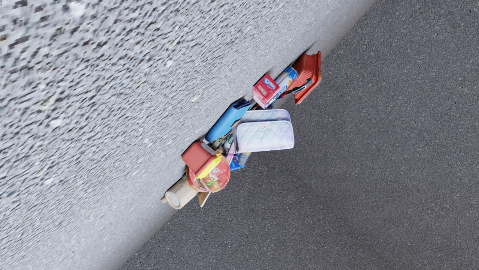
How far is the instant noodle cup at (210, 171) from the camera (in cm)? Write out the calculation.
Edge pixels: (189, 185), (228, 164)
Actual span ≈ 14.4 cm
Apparent span = √((228 − 189)² + (185 − 164)²) = 44 px
Focal length ≈ 340 px
Distance from the camera = focal length × actual span ÷ apparent span = 340 × 14.4 ÷ 44 = 111.3 cm
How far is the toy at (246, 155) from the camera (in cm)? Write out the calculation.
Edge pixels: (273, 101), (241, 165)
Actual span ≈ 28.2 cm
Apparent span = √((273 − 241)² + (165 − 101)²) = 72 px
Distance from the camera = focal length × actual span ÷ apparent span = 340 × 28.2 ÷ 72 = 133.2 cm
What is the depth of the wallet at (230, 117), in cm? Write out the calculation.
Edge pixels: (246, 99), (208, 142)
Actual span ≈ 15.6 cm
Apparent span = √((246 − 208)² + (142 − 99)²) = 57 px
Distance from the camera = focal length × actual span ÷ apparent span = 340 × 15.6 ÷ 57 = 93.1 cm
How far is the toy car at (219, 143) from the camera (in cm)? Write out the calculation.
Edge pixels: (212, 148), (227, 134)
Actual span ≈ 6.8 cm
Apparent span = √((227 − 212)² + (148 − 134)²) = 21 px
Distance from the camera = focal length × actual span ÷ apparent span = 340 × 6.8 ÷ 21 = 110.1 cm
